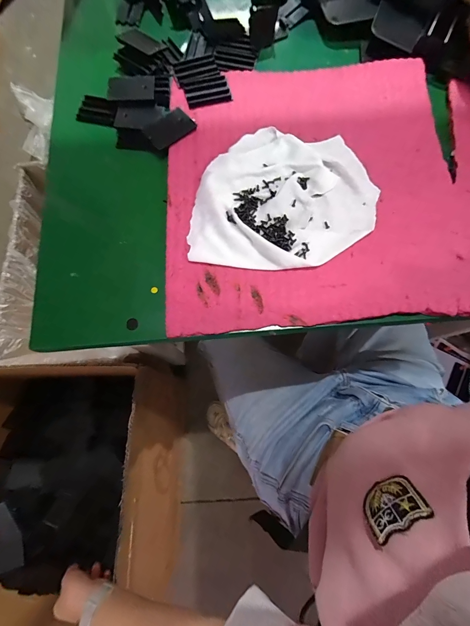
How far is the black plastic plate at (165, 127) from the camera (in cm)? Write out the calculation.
Endpoints: (149, 142), (189, 116)
Actual size ≈ 5.5 cm
Apparent size = √((189 - 149)² + (142 - 116)²) = 48 px
Focal length ≈ 290 px
Depth = focal length · actual size / apparent size = 290 · 5.5 / 48 = 33.2 cm
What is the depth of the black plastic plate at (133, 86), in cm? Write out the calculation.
Endpoints: (107, 89), (154, 88)
Actual size ≈ 5.6 cm
Apparent size = √((154 - 107)² + (89 - 88)²) = 47 px
Depth = focal length · actual size / apparent size = 290 · 5.6 / 47 = 34.6 cm
